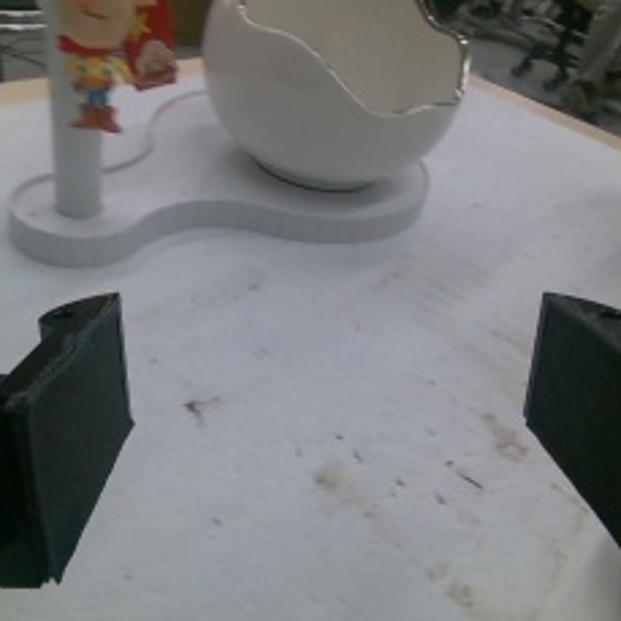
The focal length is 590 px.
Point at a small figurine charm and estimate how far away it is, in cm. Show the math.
Location: (115, 44)
Endpoints: (66, 66), (174, 66)
Apparent span = 174 - 66 = 108 px
True span: about 4.1 cm
Depth = focal length * true span / apparent span = 590 * 4.1 / 108 = 22.4 cm
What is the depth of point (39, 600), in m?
0.148
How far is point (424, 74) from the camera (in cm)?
32.3
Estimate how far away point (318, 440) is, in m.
0.205
